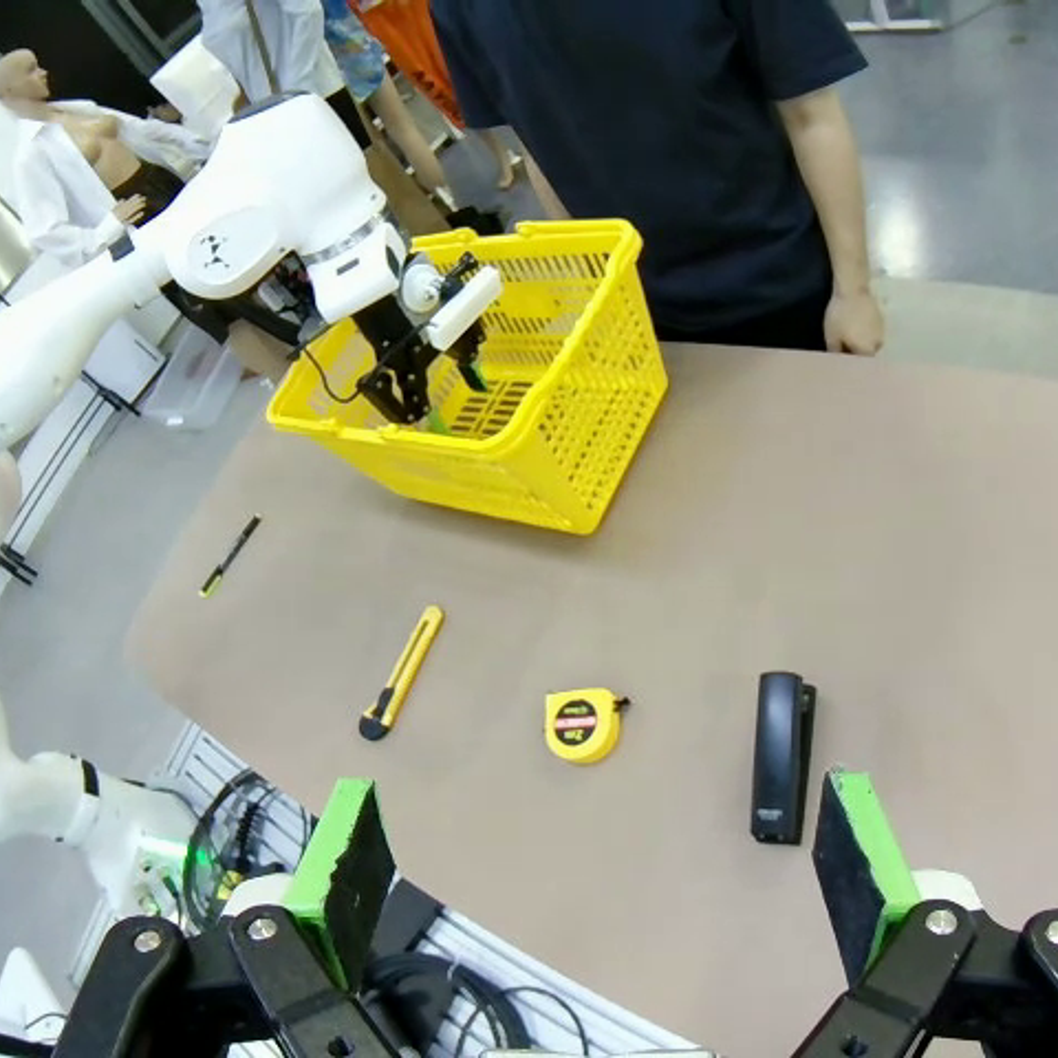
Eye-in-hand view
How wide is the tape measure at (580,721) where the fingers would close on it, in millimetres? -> ~61 millimetres
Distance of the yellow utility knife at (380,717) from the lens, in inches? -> ~28.8 inches
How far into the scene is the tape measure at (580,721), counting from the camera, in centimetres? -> ~62.5 centimetres
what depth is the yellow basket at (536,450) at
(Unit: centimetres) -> ~61.4 centimetres
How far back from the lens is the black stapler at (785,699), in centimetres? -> ~52.3 centimetres
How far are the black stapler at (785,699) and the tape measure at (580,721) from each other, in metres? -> ~0.176 metres
